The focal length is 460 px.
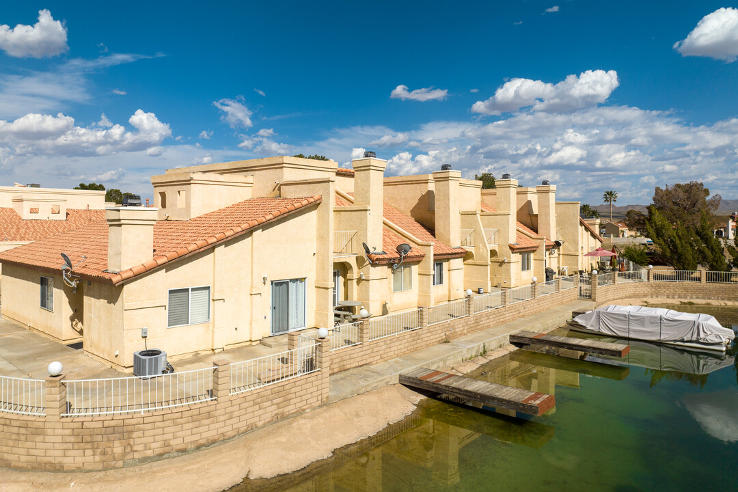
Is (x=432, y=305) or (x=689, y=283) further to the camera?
(x=689, y=283)

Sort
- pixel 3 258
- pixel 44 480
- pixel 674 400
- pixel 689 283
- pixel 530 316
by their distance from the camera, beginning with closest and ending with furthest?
pixel 44 480 < pixel 674 400 < pixel 3 258 < pixel 530 316 < pixel 689 283

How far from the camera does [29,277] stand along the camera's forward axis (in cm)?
1816

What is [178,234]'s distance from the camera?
15891 mm

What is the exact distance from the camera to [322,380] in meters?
12.5

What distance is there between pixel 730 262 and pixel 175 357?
39.9 metres

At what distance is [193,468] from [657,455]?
1108cm

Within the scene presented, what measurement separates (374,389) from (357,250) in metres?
6.83

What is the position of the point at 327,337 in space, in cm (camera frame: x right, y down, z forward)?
(-115, 257, 1284)

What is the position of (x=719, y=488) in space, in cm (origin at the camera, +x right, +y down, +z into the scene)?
(774, 536, 1014)

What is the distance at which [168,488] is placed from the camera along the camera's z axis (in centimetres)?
884

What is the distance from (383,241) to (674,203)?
202 feet

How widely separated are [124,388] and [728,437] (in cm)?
1625

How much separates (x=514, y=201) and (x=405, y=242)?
36.8 feet

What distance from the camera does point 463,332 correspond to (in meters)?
19.8

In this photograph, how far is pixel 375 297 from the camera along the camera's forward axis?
19.8 metres

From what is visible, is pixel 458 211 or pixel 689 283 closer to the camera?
pixel 458 211

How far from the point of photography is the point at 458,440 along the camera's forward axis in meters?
12.1

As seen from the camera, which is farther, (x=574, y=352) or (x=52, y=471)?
(x=574, y=352)

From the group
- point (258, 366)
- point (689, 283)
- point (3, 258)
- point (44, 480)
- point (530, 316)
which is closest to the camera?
point (44, 480)

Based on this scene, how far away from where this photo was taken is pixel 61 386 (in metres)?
9.23

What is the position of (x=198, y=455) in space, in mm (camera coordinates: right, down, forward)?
(-3674, 4513, 9906)

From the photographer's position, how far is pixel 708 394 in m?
16.4
